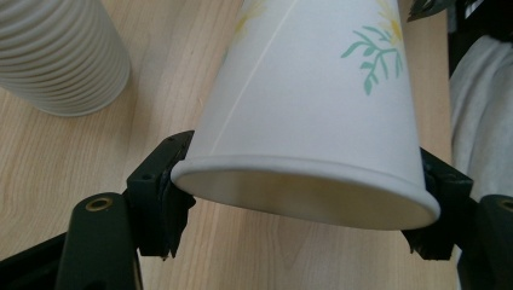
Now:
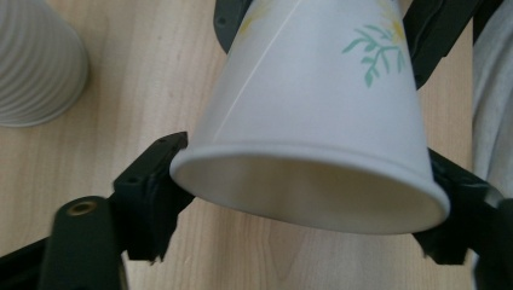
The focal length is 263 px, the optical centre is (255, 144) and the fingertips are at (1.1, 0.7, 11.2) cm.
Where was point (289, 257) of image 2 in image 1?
[295, 248]
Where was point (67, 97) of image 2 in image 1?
[109, 94]
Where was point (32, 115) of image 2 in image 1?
[78, 106]
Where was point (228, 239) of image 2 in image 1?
[241, 228]
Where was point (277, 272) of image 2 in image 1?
[284, 261]
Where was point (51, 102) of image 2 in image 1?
[98, 95]
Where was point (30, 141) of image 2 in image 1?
[74, 130]
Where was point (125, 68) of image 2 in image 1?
[160, 76]
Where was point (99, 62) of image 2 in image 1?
[139, 69]
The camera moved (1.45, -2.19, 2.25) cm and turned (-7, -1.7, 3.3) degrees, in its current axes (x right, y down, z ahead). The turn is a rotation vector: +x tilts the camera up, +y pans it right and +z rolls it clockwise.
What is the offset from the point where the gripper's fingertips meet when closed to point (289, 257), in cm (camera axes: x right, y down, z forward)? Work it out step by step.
In image 1: (295, 248)
Lens distortion: small
Without the rotation = (295, 248) rotated by (7, 1.7, -3.3) degrees = (306, 210)
Disparity in y = 210 - 257 = -47 px
Pixels from centre = 210 - 144 = 66 px
Depth = (focal length × move down - pixels from centre × move ahead) / disparity = (263 × (-2.19) - 66 × 2.25) / (-47) = (-575.97 - 148.5) / (-47) = -724.47 / (-47) = 15.4 cm
Right of the camera = (x - centre x) × depth / focal length = (289 - 255) × 15.4 / 263 = 2.0 cm
Down from the camera = (y - centre y) × depth / focal length = (257 - 144) × 15.4 / 263 = 6.6 cm
Offset = (right, down, depth) - fingertips = (2.0, 6.6, 15.4) - (1.1, 0.7, 11.2) = (0.9, 5.9, 4.2) cm
Is that point where the fingertips would close? no
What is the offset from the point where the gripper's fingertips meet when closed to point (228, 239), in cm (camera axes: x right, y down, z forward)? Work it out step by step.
In image 1: (241, 228)
Lens distortion: small
Without the rotation = (241, 228) rotated by (7, 1.7, -3.3) degrees = (253, 194)
Disparity in y = 194 - 239 = -45 px
Pixels from centre = 194 - 144 = 50 px
Depth = (focal length × move down - pixels from centre × move ahead) / disparity = (263 × (-2.19) - 50 × 2.25) / (-45) = (-575.97 - 112.5) / (-45) = -688.47 / (-45) = 15.3 cm
Right of the camera = (x - centre x) × depth / focal length = (228 - 255) × 15.3 / 263 = -1.6 cm
Down from the camera = (y - centre y) × depth / focal length = (239 - 144) × 15.3 / 263 = 5.5 cm
Offset = (right, down, depth) - fingertips = (-1.6, 5.5, 15.3) - (1.1, 0.7, 11.2) = (-2.7, 4.8, 4.1) cm
Is that point where the fingertips would close? no
